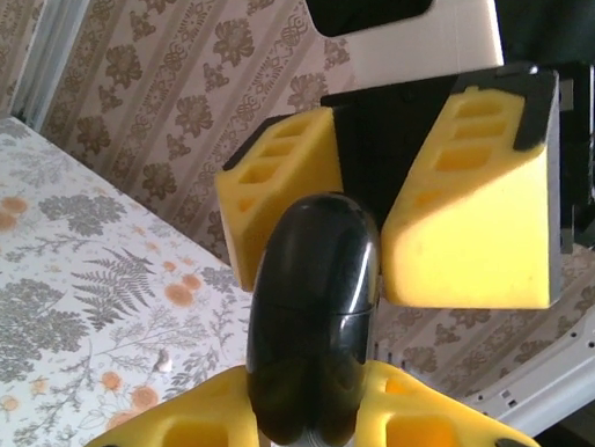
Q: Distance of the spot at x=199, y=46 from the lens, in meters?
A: 0.701
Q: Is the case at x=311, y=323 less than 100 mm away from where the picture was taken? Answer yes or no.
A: Yes.
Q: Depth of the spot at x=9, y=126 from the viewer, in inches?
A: 27.7
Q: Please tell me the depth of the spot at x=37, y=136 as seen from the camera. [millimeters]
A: 727
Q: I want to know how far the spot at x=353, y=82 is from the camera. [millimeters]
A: 672
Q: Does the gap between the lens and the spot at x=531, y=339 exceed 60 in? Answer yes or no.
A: No.
